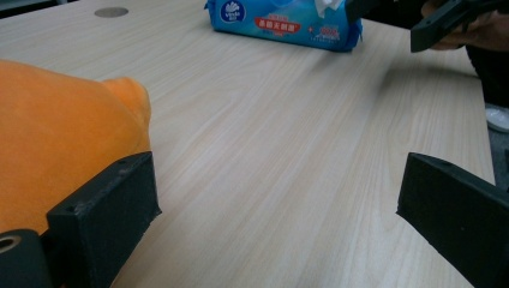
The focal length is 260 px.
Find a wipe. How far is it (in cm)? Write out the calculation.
Position in the image: (301, 22)
Edges: (213, 25), (360, 25)
Apparent span = 360 - 213 = 147 px
Physical span ≈ 19.7 cm
Distance = focal length * physical span / apparent span = 260 * 19.7 / 147 = 34.8 cm
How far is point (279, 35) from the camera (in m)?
0.35
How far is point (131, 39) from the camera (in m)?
0.34
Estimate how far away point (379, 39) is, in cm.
39.5
